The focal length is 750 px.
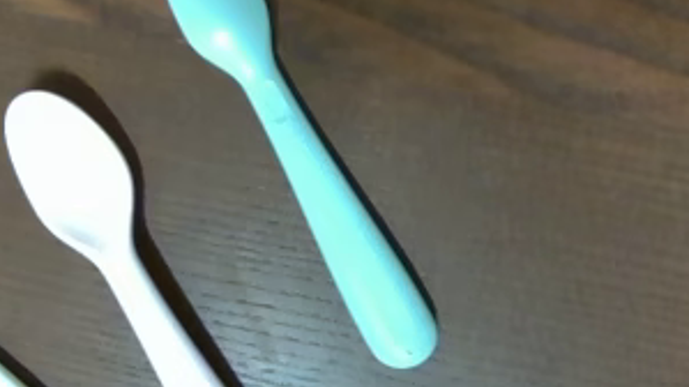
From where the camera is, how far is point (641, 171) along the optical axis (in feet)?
0.761

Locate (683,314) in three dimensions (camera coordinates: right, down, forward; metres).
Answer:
(0.106, 0.038, 0.236)

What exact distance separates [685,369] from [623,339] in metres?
0.022

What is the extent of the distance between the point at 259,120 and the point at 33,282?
91mm

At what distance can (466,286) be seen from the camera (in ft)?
0.778

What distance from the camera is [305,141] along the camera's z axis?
23.0 centimetres

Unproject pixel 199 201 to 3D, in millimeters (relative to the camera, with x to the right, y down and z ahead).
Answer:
(-46, 3, 237)

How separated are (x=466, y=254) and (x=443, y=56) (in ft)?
0.203

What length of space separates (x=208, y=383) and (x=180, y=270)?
3.7cm

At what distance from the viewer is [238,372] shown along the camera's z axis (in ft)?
0.794

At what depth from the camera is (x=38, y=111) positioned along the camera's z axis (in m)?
0.228

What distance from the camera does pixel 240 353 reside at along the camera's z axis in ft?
0.792

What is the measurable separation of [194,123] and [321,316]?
0.241 feet

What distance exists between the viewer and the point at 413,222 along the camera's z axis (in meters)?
0.236

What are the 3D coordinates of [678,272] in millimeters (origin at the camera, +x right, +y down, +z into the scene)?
(104, 25, 235)

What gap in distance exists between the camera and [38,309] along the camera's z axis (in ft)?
0.795

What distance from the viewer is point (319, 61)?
23.2 cm

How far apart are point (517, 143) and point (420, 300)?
5.7 centimetres
